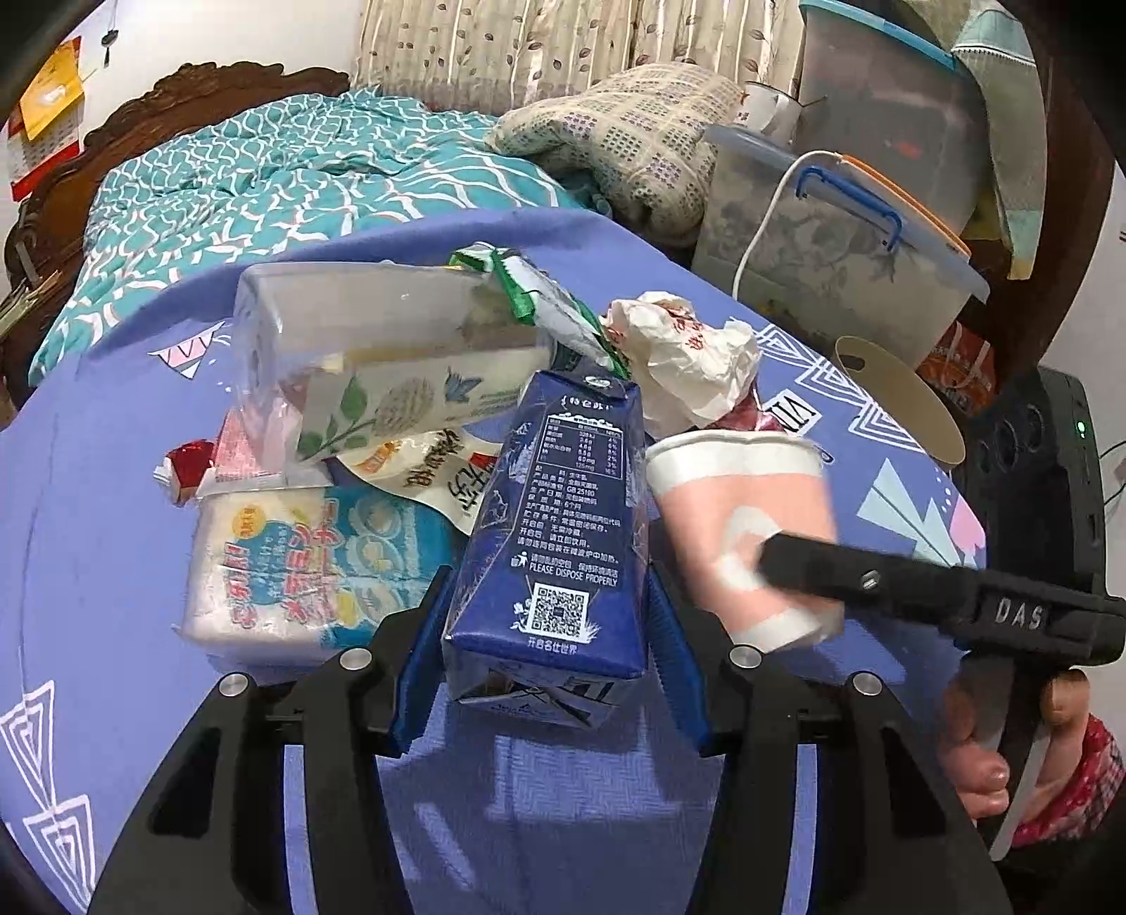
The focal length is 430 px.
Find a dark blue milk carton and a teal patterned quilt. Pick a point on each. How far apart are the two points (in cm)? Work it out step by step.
Dark blue milk carton: at (545, 633), depth ≈ 8.6 cm
Teal patterned quilt: at (299, 169), depth ≈ 72.0 cm
Offset in the image plane ≈ 98.1 cm
Depth offset = 72.0 − 8.6 = 63.4 cm
Distance = √(offset in the image plane² + depth offset²) = √(98.1² + 63.4²) = 116.8 cm
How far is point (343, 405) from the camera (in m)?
0.121
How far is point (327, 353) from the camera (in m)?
0.111
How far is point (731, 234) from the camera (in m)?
0.538
